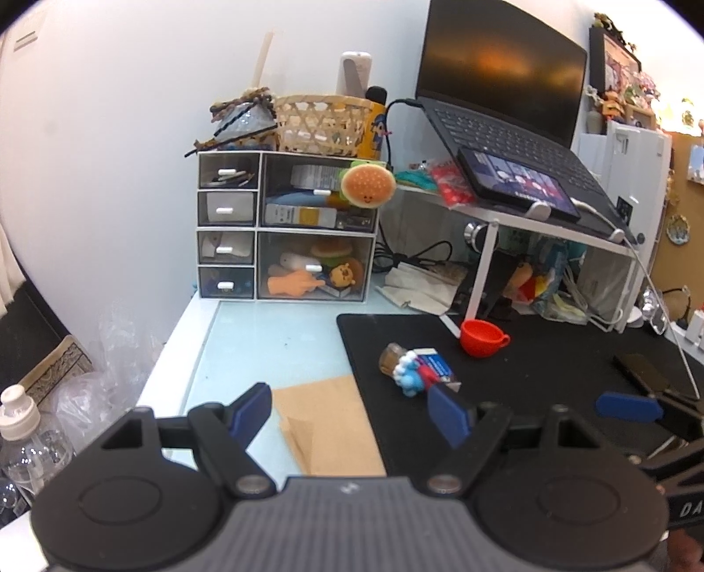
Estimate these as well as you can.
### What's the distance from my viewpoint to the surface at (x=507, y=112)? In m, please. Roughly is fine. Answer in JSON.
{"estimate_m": 0.44}

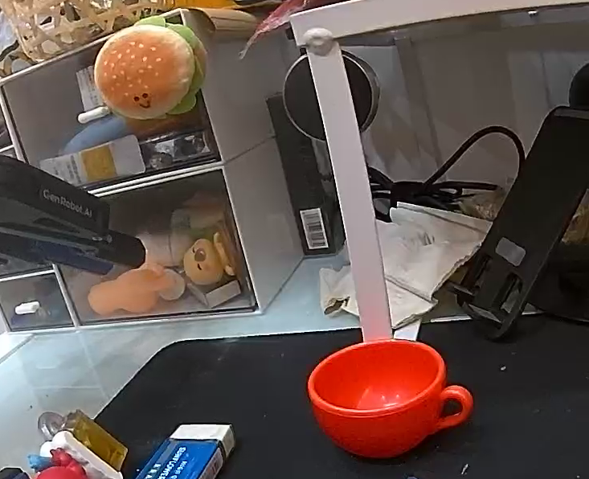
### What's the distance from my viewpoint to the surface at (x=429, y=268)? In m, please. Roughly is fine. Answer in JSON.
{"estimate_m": 0.30}

